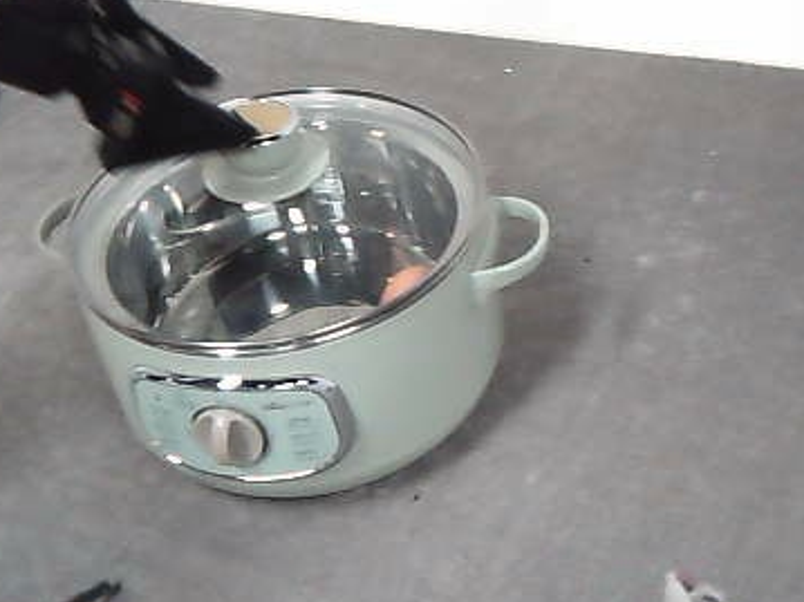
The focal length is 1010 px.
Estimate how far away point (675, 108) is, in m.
0.840
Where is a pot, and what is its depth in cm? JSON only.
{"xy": [290, 292], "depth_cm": 68.7}
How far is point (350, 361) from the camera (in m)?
0.511
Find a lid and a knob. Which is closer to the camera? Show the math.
Lid: at (290, 238), depth ~ 66.9 cm
Knob: at (234, 439), depth ~ 53.1 cm
Comparison: 53.1 < 66.9
Closer to the camera: knob
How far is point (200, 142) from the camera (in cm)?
52.9
